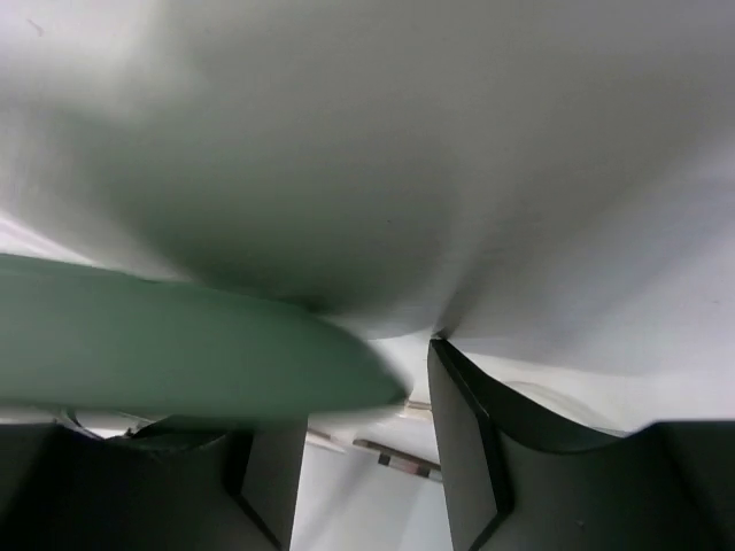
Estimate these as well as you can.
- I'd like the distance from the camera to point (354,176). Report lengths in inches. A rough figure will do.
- 3 inches
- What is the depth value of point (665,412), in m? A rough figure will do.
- 0.15 meters
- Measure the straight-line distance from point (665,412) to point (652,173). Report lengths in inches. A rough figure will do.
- 5 inches
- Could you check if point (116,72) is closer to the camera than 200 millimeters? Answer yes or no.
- yes
